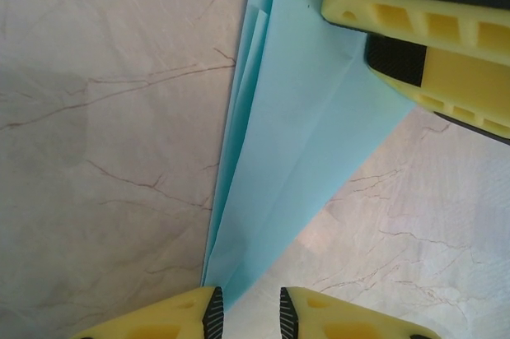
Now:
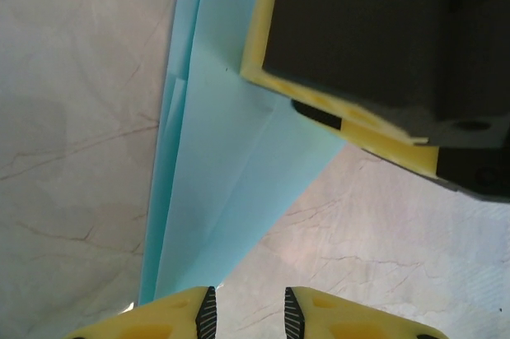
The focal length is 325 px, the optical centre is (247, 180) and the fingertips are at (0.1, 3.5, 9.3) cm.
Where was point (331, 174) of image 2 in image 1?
[395, 141]
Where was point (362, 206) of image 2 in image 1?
[421, 180]
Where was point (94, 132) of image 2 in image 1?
[169, 64]
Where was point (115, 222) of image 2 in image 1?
[185, 171]
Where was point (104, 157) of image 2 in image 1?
[177, 95]
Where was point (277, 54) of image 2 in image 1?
out of view
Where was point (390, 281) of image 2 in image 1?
[439, 263]
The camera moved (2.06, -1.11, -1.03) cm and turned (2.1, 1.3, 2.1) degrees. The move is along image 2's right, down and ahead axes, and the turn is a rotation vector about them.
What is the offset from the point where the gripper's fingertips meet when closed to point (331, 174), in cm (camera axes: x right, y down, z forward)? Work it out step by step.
Same point in image 1: (395, 141)
Lens distortion: small
With the camera's turn undone = (395, 141) rotated by (-2.1, -1.3, -2.1) degrees = (384, 148)
Parallax in x = 384 - 331 = 53 px
Pixels from centre = 384 - 247 = 137 px
Depth = (focal length × move right - pixels from centre × move ahead) / parallax = (325 × 2.06 - 137 × (-1.03)) / 53 = (669.5 - (-141.11)) / 53 = 810.61 / 53 = 15.3 cm
Right of the camera = (x - centre x) × depth / focal length = (331 - 247) × 15.3 / 325 = 4.0 cm
Down from the camera = (y - centre y) × depth / focal length = (174 - 180) × 15.3 / 325 = -0.3 cm
From the fingertips = (right, down, depth) - fingertips = (4.0, -0.3, 15.3) - (0.1, 3.5, 9.3) = (3.9, -3.8, 6.0) cm
Is that point where the fingertips would close? no
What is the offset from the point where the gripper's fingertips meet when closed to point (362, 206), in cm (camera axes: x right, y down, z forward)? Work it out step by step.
Same point in image 1: (421, 180)
Lens distortion: small
With the camera's turn undone = (421, 180) rotated by (-2.1, -1.3, -2.1) degrees = (412, 186)
Parallax in x = 412 - 362 = 50 px
Pixels from centre = 412 - 247 = 165 px
Depth = (focal length × move right - pixels from centre × move ahead) / parallax = (325 × 2.06 - 165 × (-1.03)) / 50 = (669.5 - (-169.95)) / 50 = 839.45 / 50 = 16.8 cm
Right of the camera = (x - centre x) × depth / focal length = (362 - 247) × 16.8 / 325 = 5.9 cm
Down from the camera = (y - centre y) × depth / focal length = (206 - 180) × 16.8 / 325 = 1.3 cm
From the fingertips = (right, down, depth) - fingertips = (5.9, 1.3, 16.8) - (0.1, 3.5, 9.3) = (5.8, -2.2, 7.5) cm
Is that point where the fingertips would close? no
